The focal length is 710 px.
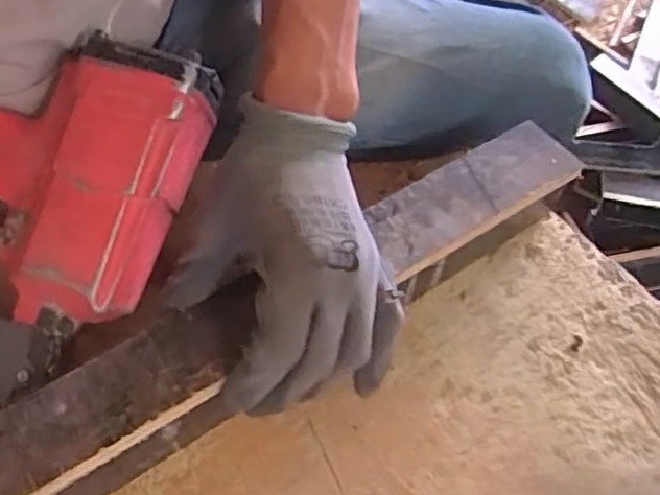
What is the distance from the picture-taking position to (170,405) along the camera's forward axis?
0.355m

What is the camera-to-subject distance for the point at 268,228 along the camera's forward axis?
13.72 inches

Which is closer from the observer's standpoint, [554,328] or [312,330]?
[312,330]

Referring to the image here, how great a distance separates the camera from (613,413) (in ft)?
1.503

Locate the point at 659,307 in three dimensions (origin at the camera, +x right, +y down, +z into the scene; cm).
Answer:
(21.0, 3.6, 49.9)

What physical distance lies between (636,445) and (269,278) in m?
0.250

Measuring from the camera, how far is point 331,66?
1.206 feet

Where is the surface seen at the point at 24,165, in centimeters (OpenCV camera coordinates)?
(-17.8, -4.7, 38.7)

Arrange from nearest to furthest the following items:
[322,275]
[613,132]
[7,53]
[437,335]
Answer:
1. [322,275]
2. [7,53]
3. [437,335]
4. [613,132]

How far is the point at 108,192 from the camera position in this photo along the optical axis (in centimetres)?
36.5

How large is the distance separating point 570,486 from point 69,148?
0.335 metres

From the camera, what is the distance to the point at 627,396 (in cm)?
46.6

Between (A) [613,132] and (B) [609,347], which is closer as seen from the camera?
(B) [609,347]

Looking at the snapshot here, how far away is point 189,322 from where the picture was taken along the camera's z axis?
0.381 metres

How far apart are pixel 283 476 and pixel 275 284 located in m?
0.127

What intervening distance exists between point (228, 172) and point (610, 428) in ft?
0.892

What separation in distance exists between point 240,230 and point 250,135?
5.1cm

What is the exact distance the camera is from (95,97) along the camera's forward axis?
37.0 cm

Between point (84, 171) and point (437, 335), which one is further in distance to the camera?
point (437, 335)

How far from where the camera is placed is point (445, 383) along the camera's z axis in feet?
1.472

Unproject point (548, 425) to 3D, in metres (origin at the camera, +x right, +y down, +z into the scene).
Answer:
(0.124, 0.102, 0.445)

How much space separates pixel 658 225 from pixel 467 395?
0.881m

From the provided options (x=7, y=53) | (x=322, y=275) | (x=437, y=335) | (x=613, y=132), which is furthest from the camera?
(x=613, y=132)
